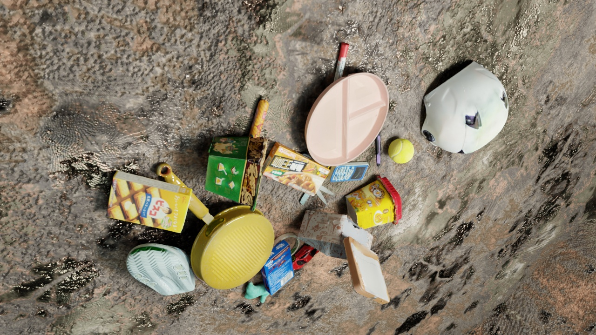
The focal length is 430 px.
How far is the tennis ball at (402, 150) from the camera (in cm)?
111.2
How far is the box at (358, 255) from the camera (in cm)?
106.8
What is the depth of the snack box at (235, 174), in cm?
83.4
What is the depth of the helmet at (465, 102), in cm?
111.8
